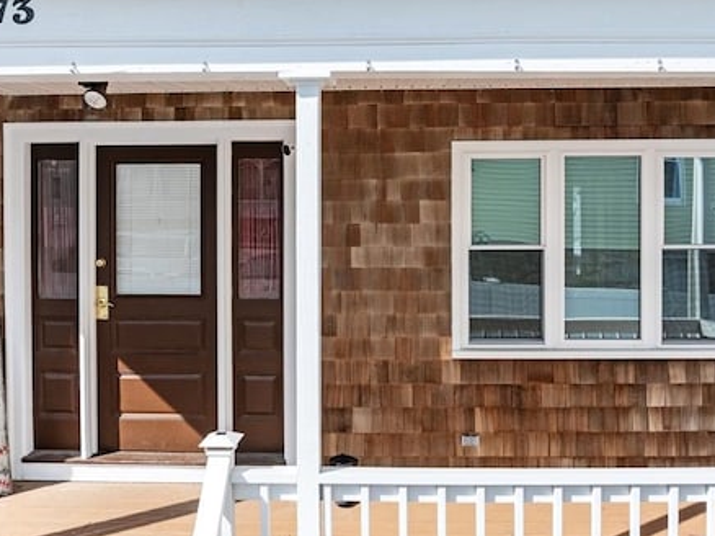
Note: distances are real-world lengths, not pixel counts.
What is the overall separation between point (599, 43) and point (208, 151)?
292 centimetres

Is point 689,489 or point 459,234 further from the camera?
point 459,234

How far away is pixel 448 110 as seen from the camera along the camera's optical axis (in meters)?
6.41

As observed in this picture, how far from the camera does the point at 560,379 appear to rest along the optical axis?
6.51 metres

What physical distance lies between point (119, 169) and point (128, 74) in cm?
221

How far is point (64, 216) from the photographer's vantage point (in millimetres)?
6736

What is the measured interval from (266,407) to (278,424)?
122 mm

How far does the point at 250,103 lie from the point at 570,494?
10.6ft

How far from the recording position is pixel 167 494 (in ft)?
20.8

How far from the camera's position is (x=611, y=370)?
650cm

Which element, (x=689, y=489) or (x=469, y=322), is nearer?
(x=689, y=489)

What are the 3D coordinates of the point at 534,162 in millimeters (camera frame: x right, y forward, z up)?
(1066, 6492, 634)

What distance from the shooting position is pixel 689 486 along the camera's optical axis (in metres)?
4.37

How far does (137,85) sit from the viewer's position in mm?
5918

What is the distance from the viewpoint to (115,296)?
6743mm

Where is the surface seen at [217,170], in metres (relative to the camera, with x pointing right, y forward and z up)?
(-0.86, 6.64, 0.60)

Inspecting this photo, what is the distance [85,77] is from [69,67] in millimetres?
103

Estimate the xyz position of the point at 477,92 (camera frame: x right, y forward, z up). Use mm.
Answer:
(713, 6391, 1042)

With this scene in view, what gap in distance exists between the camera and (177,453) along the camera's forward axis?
678cm

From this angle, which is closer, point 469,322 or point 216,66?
point 216,66

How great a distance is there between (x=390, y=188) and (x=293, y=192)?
0.61 meters
